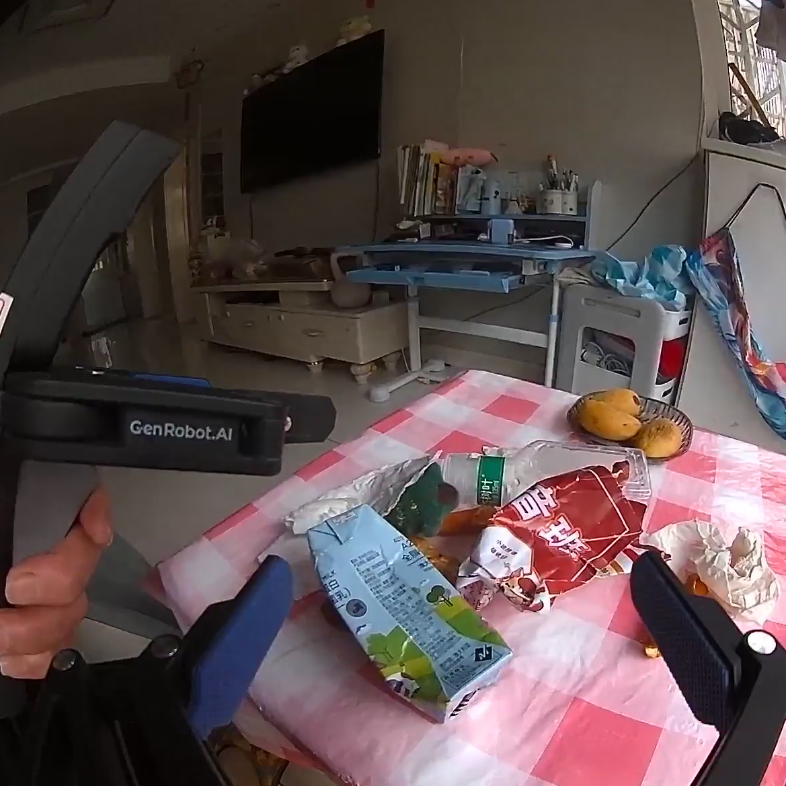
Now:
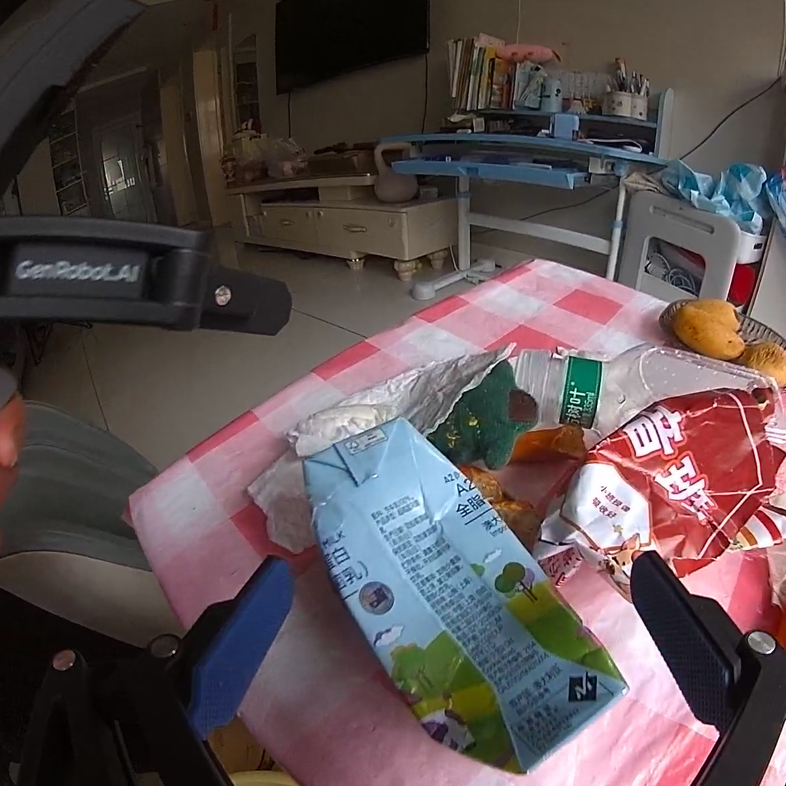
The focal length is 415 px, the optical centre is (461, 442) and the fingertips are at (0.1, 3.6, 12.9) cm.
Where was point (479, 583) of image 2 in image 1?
[417, 598]
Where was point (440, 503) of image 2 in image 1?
[392, 554]
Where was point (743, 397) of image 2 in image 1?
[601, 470]
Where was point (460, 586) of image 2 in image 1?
[406, 601]
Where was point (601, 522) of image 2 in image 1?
[496, 562]
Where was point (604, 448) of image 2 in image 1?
[499, 516]
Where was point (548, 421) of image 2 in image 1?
[470, 503]
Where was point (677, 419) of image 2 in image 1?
[550, 492]
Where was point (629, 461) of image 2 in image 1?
[518, 523]
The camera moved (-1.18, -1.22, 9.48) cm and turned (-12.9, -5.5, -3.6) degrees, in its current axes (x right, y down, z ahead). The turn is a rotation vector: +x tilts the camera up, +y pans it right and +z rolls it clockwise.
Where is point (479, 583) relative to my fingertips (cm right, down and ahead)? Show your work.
Match in image 1: (417, 598)
Lens distortion: small
Corrected for the turn = (417, 598) rotated by (12.9, 5.5, 3.6) degrees = (452, 496)
Parallax in y = 496 − 583 = -87 px
Pixels from centre = 496 − 442 = 54 px
Depth = (focal length × move down − pixels from centre × move ahead) ÷ parallax = (415 × (-1.22) − 54 × 9.48) ÷ (-87) = (-506.3 − 511.92) ÷ (-87) = -1018.22 ÷ (-87) = 11.7 cm
Right of the camera ≈ 0.5 cm
Down from the camera ≈ 4.2 cm
Offset = (right, down, depth) − fingertips = (0.5, 4.2, 11.7) − (0.1, 3.6, 12.9) = (0.4, 0.6, -1.2) cm
Would the fingertips close on that exact spot? yes
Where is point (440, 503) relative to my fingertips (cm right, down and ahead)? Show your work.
Match in image 1: (392, 554)
Lens distortion: too large to triangulate
Depth by eye ≈ 14.2 cm
Right of the camera = (x − centre x) × depth ÷ focal length = (440 − 461) × 14.2 ÷ 415 = -0.7 cm
Down from the camera = (y − centre y) × depth ÷ focal length = (503 − 442) × 14.2 ÷ 415 = 2.1 cm
Offset = (right, down, depth) − fingertips = (-0.7, 2.1, 14.2) − (0.1, 3.6, 12.9) = (-0.8, -1.5, 1.3) cm
Would the fingertips close on that exact spot? no
